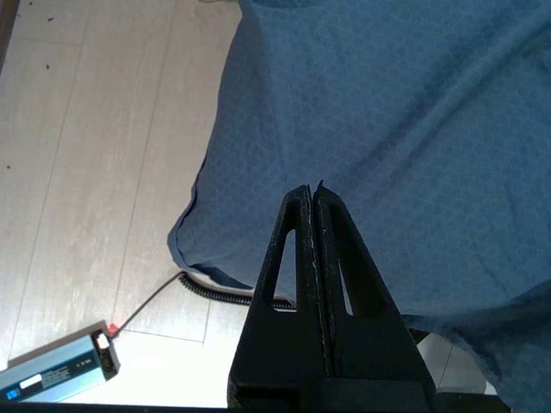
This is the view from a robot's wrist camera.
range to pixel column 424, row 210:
25.5cm
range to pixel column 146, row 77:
97.9cm
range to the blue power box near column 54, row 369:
87.0cm
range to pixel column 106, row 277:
93.8cm
